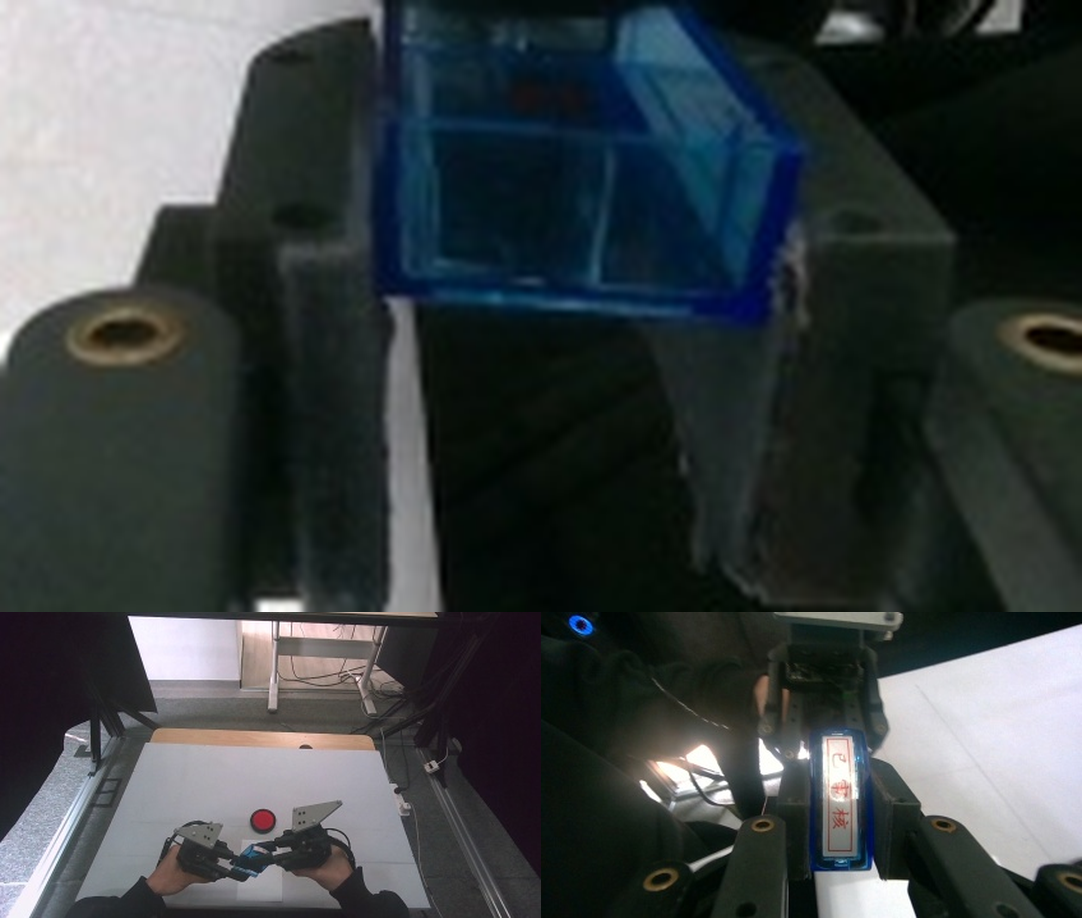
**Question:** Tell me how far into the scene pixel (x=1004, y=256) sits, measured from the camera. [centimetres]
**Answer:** 32.2 cm

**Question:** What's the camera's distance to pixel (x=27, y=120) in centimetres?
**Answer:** 26.1 cm

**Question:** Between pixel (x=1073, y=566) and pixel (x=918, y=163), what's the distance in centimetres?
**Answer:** 28.6 cm

